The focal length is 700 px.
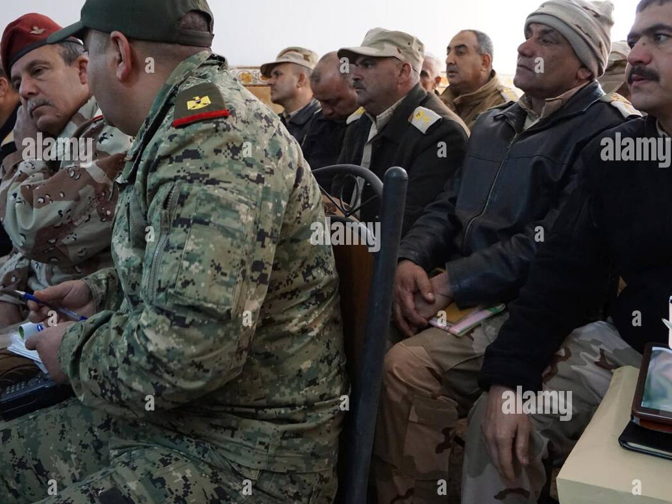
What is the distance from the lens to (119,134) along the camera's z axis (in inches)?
63.3

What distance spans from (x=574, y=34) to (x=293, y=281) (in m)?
1.34

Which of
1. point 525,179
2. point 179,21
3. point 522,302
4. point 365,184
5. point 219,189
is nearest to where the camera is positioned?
point 219,189

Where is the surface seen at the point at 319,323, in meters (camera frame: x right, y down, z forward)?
(-0.03, 0.11, 1.08)

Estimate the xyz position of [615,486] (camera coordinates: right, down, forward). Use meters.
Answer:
(0.36, 0.31, 0.90)

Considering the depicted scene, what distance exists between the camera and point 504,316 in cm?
171

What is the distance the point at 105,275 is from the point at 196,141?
56cm

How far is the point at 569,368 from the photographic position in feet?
4.56

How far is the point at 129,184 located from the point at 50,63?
2.71 feet

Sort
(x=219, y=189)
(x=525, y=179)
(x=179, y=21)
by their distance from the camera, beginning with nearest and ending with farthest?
(x=219, y=189) → (x=179, y=21) → (x=525, y=179)

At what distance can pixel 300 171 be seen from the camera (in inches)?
41.2

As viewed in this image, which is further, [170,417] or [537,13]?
[537,13]

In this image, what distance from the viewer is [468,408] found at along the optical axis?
1.64m

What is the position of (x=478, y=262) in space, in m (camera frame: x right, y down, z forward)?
(0.35, 0.03, 1.73)

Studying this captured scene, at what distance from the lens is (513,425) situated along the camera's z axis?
1.30 meters

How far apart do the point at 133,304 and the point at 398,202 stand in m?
0.43

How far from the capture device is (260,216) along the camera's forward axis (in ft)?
3.08

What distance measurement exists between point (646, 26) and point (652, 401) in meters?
0.83

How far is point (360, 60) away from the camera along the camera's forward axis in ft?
8.74

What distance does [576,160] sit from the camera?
5.69 feet

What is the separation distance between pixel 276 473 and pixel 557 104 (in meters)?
1.31

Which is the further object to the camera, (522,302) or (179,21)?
(522,302)
